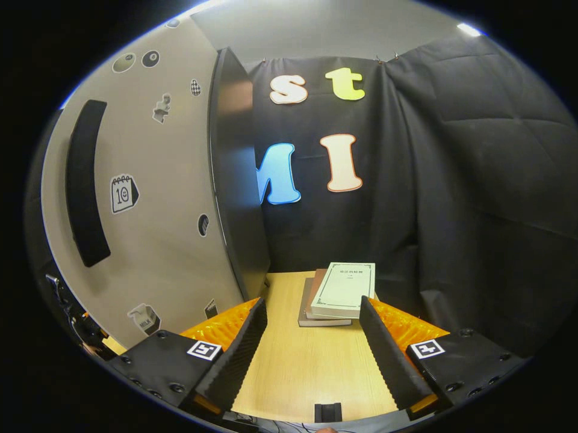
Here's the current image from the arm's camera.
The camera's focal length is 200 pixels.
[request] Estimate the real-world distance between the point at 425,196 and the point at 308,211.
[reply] It's about 492 millimeters.
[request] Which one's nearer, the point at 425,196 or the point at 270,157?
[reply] The point at 425,196 is closer to the camera.
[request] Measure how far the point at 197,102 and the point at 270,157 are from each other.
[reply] approx 521 millimeters
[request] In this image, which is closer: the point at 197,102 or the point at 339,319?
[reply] It looks like the point at 197,102 is nearer.
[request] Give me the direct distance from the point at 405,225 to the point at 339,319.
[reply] My estimate is 517 millimeters.
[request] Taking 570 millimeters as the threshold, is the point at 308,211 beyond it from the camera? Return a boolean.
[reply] true
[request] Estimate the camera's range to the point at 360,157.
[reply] 756 millimeters from the camera.
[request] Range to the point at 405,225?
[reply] It's roughly 695 millimeters from the lens.
